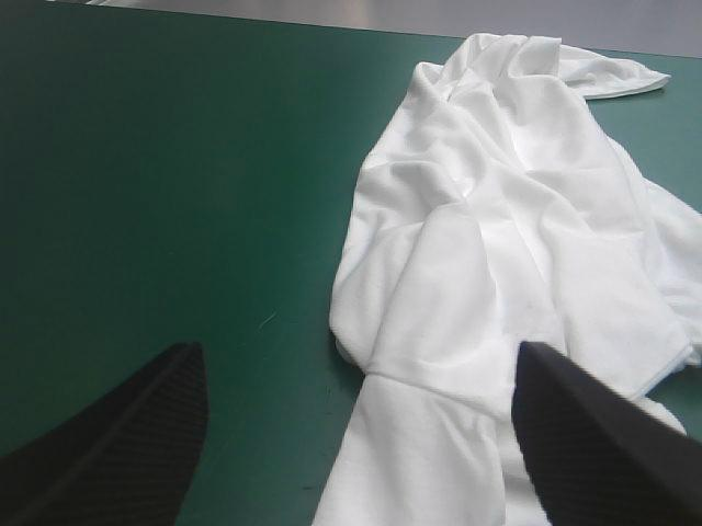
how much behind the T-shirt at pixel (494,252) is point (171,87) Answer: 8.0 inches
